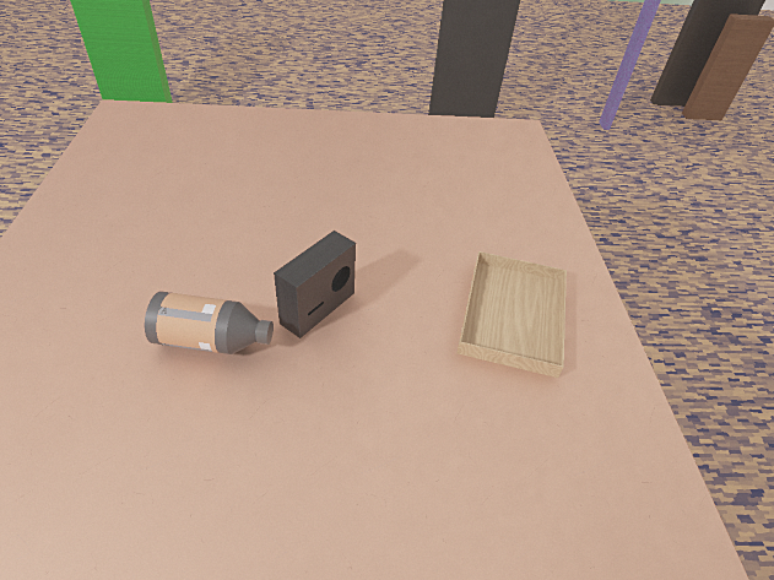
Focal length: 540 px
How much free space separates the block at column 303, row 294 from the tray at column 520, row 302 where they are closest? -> 6 in
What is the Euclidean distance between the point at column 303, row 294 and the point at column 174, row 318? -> 6 in
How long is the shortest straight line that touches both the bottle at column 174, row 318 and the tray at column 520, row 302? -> 9 in
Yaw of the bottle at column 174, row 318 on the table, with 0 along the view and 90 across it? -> 87 deg
